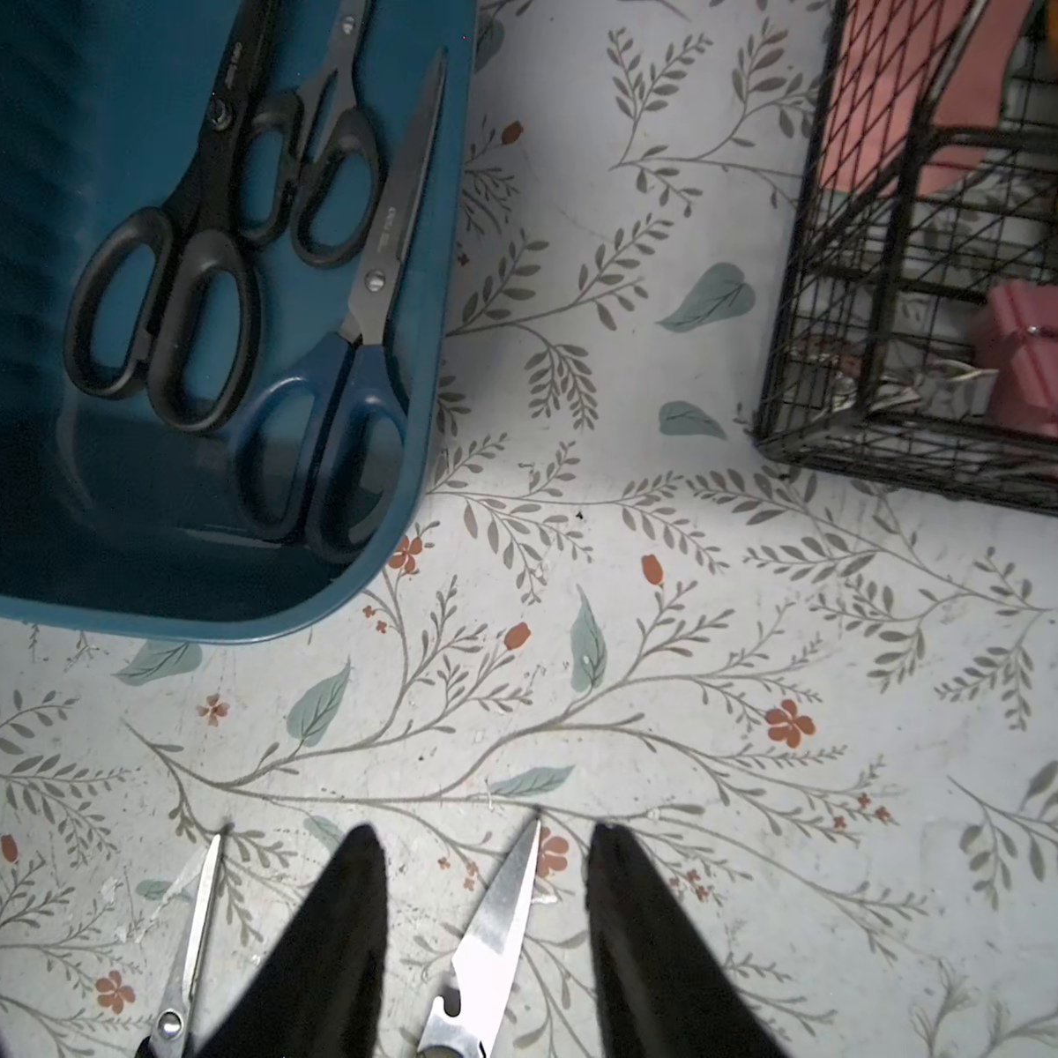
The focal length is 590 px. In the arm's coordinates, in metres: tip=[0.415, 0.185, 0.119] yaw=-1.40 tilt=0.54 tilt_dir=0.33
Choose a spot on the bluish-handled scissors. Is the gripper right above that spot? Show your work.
Bluish-handled scissors: pixel (340, 372)
Where the gripper would land: (528, 702)
Error right in the image ≈ -0.064 m
Error up in the image ≈ 0.105 m
Image right, in the arm's axes = (cos(yaw), sin(yaw)) = (cos(-1.40), sin(-1.40)) = (0.170, -0.985)
Image up, in the arm's axes = (-sin(yaw), cos(yaw)) = (0.985, 0.170)
Move = error right × image right + error up × image up = -0.064 × (0.170, -0.985) + 0.105 × (0.985, 0.170) = (0.093, 0.081) m
Goal = tip + move = (0.415, 0.185) + (0.093, 0.081) = (0.508, 0.266) m
Length of the move = √(0.093² + 0.081²) = 0.123 m
Lined up (within 0.02 m)? 0.123 ≥ 0.02, so no
